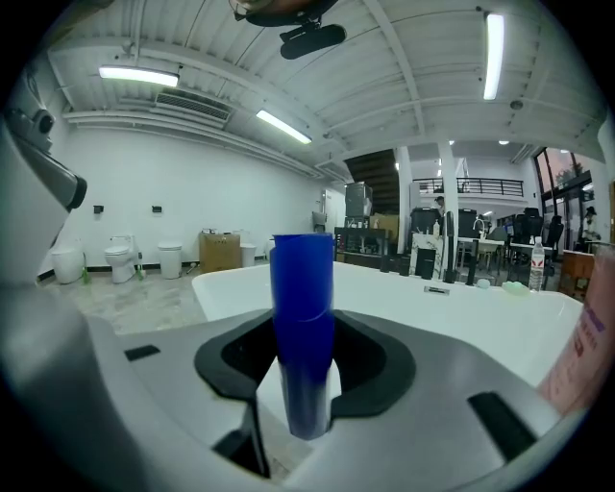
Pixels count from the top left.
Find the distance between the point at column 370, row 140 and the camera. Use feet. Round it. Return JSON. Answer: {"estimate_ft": 9}
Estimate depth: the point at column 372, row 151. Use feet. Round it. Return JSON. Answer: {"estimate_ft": 9}
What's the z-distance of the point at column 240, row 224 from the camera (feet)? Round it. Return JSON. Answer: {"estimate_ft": 10}
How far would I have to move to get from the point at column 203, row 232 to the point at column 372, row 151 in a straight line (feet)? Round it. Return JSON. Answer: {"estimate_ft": 13}
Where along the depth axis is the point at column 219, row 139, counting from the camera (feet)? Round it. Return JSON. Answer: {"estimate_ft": 8}
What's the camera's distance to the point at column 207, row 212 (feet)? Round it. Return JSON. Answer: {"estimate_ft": 8}
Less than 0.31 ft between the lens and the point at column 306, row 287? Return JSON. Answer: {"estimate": true}
